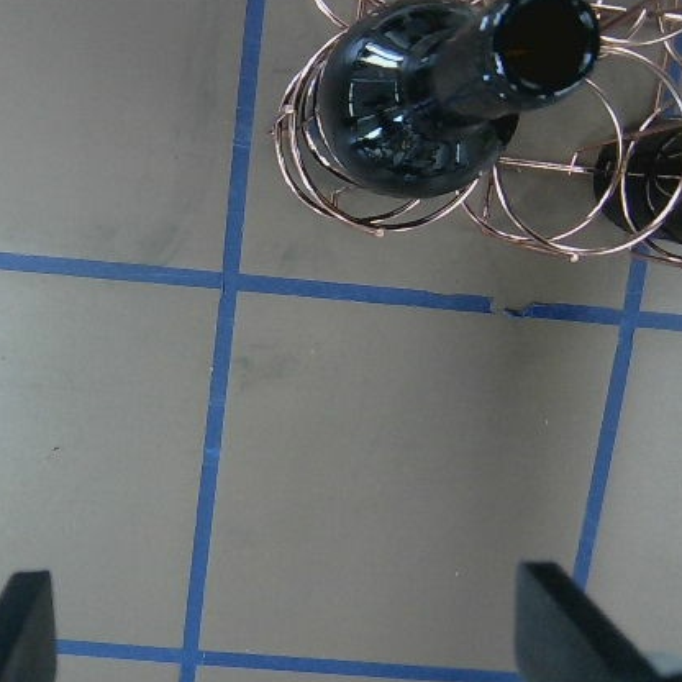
- Relative to the gripper's current aim, how far over and up or down is the bottle @ (428,81)? Use m. No need to be exact. Answer in JSON. Count right and up as positive.
- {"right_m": 0.05, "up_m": 0.12}
- Measured only along the gripper's pointing direction, how far away from the fingertips is the bottle @ (428,81)? Use m. No need to be exact. Answer in JSON.
- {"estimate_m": 0.08}
